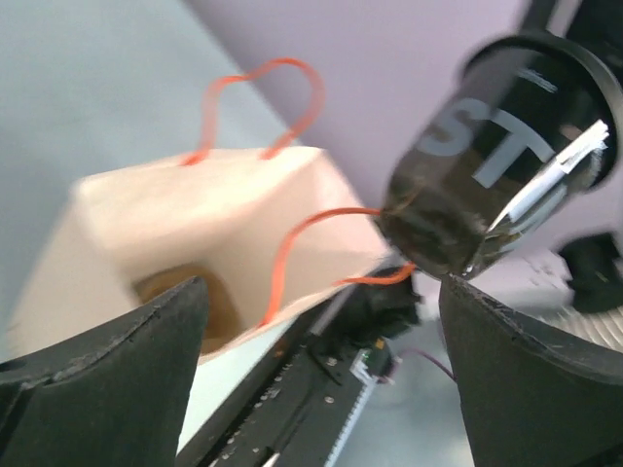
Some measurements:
[INFO] measured depth of pixel (111,443): 3.3in
[INFO] pixel (463,140) camera depth: 6.6in
[INFO] estimated 3D distance, pixel (194,385) to pixel (555,289): 17.9in
[INFO] pixel (406,118) vs pixel (555,289) depth delta: 11.4in
[INFO] pixel (433,239) depth from viewpoint: 6.9in
